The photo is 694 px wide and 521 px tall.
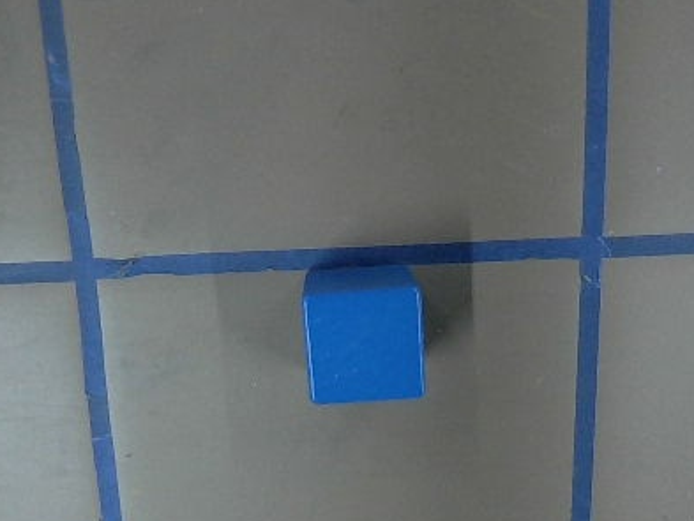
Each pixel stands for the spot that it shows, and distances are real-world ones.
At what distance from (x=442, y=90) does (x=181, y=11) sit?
0.119 metres

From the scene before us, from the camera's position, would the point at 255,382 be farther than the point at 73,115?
Yes

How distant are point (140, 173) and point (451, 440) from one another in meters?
0.195

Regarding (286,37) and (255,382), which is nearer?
(286,37)

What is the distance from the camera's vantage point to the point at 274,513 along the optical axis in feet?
1.329

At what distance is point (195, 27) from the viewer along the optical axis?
36.3 cm

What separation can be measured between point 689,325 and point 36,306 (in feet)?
1.016

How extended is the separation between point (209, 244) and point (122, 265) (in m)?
0.042

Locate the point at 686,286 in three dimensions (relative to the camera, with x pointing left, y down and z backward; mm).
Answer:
(-159, 13, -391)

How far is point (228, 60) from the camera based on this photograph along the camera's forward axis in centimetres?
36.6

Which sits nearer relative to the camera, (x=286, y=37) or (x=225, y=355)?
(x=286, y=37)

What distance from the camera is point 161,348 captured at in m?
0.388

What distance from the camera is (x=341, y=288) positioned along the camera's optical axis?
34.5 centimetres

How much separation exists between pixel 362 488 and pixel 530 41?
8.82 inches

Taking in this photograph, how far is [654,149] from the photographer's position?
14.93 inches

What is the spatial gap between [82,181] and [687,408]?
308 mm

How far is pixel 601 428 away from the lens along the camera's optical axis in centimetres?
40.3

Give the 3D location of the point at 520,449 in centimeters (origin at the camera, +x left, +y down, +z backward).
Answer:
(-8.5, 9.3, -40.3)

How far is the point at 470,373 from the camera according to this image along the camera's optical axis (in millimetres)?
395

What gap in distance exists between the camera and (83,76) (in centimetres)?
36.5

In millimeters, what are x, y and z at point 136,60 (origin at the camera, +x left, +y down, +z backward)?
(92, -87, -364)
